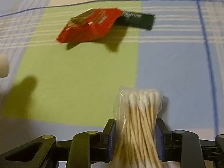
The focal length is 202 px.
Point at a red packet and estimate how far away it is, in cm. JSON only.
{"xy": [89, 25], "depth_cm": 20.0}
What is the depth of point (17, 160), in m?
0.070
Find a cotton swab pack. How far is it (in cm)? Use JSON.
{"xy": [139, 129], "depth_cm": 13.4}
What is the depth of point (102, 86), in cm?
19.1
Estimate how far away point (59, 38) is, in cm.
21.4
